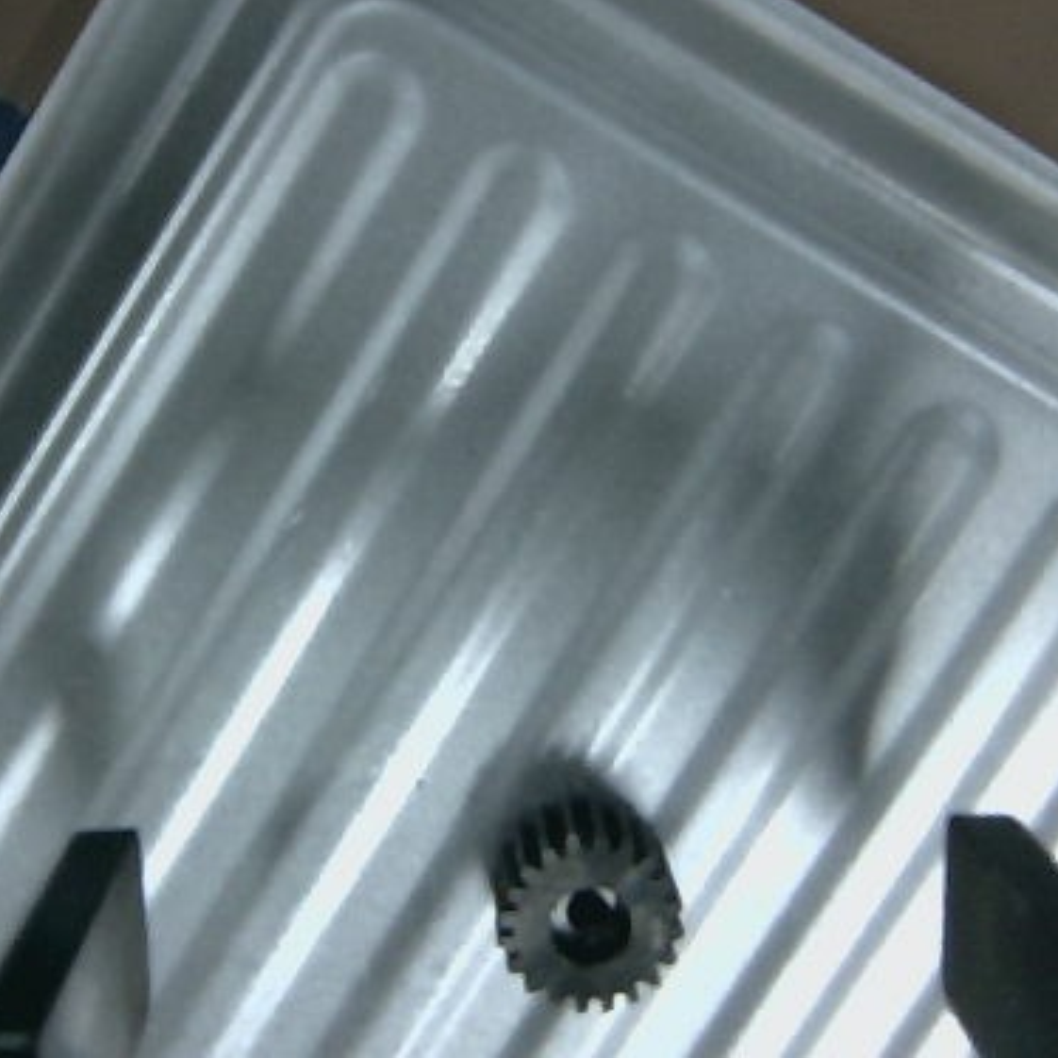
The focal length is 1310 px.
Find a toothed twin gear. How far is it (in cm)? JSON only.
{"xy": [586, 895], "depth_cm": 15.3}
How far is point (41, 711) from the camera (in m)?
0.159
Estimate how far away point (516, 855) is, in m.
0.155
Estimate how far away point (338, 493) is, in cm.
15.7
